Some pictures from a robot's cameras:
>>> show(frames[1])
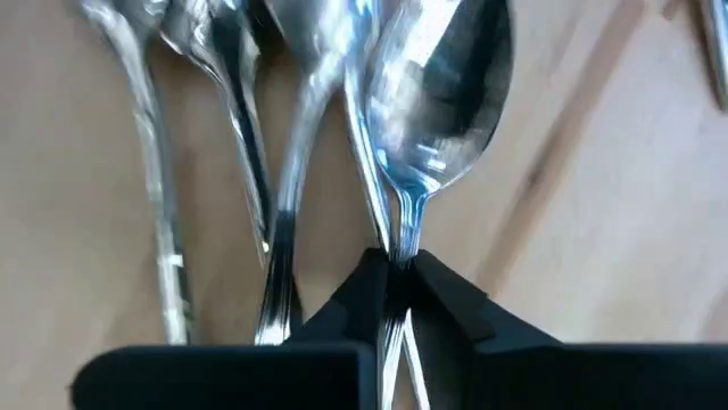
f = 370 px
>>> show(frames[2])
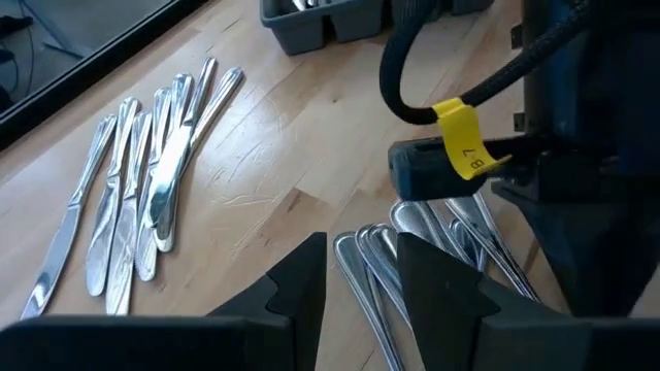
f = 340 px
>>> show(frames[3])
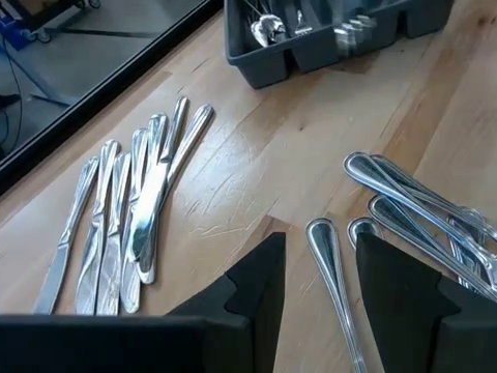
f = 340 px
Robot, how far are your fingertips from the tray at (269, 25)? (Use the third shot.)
36.7cm.
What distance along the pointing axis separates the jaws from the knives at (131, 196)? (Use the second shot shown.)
Close to 15.1cm.
